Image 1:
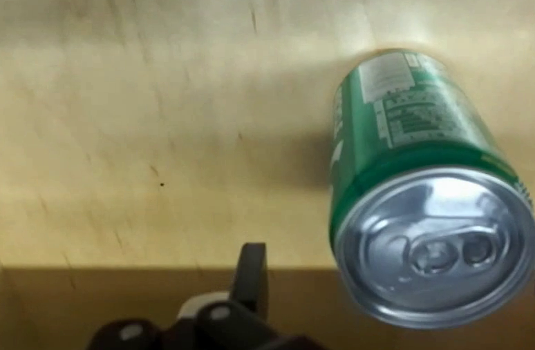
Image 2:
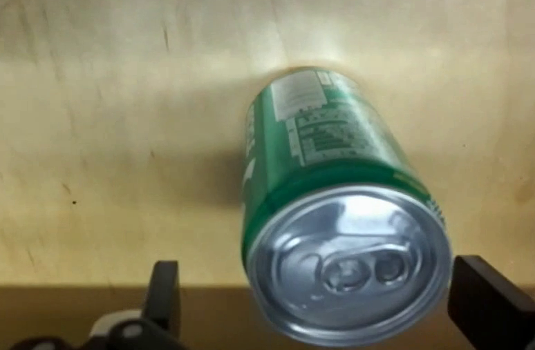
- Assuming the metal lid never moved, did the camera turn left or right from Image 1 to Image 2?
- Right.
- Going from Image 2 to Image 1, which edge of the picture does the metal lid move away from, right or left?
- Left.
